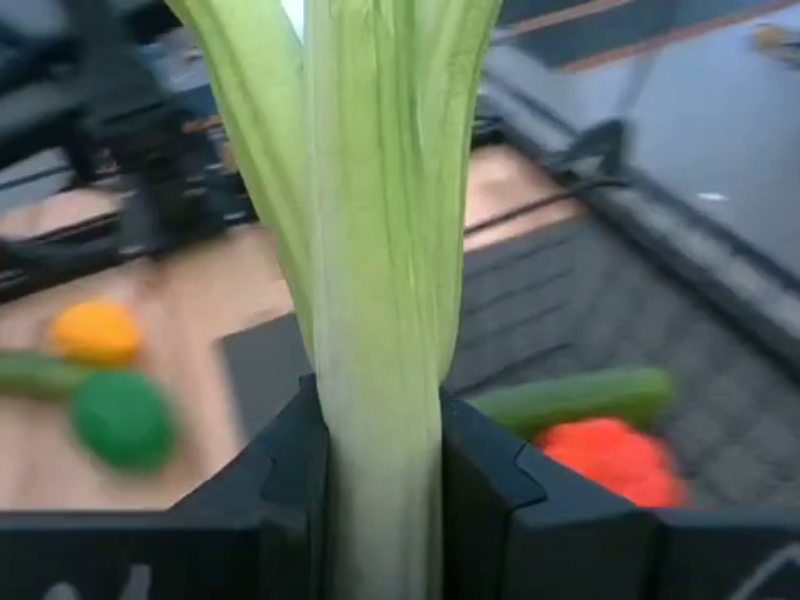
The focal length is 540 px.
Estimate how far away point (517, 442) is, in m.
0.07
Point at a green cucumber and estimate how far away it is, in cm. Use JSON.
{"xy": [32, 374], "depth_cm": 42.9}
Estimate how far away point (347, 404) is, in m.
0.08
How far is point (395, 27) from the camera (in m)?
0.09
